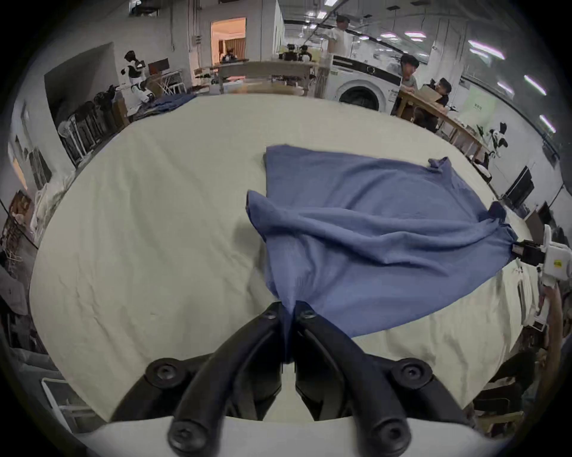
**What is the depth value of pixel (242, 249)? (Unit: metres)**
0.191m

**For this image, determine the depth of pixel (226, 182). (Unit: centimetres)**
25.0cm

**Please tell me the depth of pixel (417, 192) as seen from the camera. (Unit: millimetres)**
271mm

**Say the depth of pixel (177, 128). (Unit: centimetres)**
37.5cm

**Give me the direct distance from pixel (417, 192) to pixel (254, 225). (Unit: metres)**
0.319m

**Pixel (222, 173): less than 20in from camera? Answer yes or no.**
Yes

